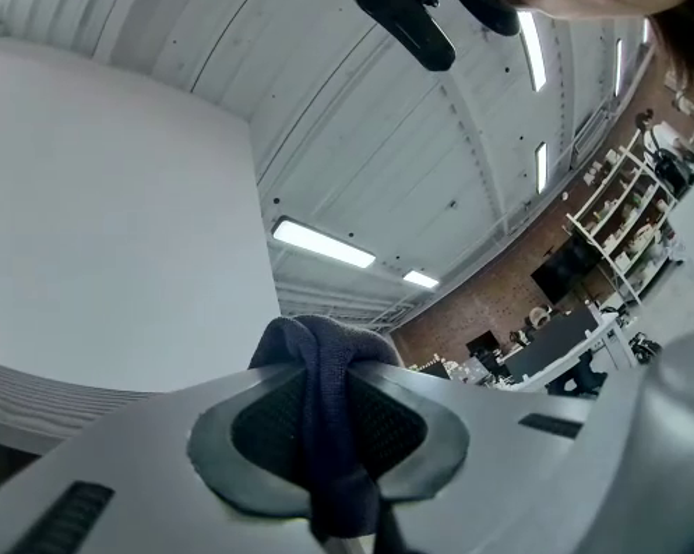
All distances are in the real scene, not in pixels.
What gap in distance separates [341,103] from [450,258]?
3.548 meters

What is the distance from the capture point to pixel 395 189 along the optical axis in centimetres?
210.7

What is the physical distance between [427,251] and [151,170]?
11.933 feet

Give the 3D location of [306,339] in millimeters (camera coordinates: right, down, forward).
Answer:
(-20, 32, 105)

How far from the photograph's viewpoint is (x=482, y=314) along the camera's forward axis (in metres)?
4.099

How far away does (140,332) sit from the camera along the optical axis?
0.180 metres

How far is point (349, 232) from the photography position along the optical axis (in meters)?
2.413

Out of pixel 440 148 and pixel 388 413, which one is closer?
pixel 388 413

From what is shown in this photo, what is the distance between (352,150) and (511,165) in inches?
96.80

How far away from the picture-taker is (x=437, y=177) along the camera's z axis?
2.172m

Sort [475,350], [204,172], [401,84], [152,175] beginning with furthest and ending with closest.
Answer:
[475,350] > [401,84] > [204,172] > [152,175]

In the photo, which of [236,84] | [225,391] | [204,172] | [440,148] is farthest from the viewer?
[440,148]

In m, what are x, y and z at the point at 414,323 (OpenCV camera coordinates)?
(1.580, 1.093, 4.902)

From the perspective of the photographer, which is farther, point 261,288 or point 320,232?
point 320,232

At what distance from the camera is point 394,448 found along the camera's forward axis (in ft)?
0.236

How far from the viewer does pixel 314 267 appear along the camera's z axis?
2.673 m

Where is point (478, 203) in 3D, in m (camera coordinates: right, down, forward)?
(1.999, -1.073, 2.838)

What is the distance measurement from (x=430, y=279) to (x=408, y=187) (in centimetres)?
201.7

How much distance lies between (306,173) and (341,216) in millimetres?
658

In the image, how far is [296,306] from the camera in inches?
129.02

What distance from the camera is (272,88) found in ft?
3.298

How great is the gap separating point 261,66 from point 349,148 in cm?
91.0

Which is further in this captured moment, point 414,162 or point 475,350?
point 475,350
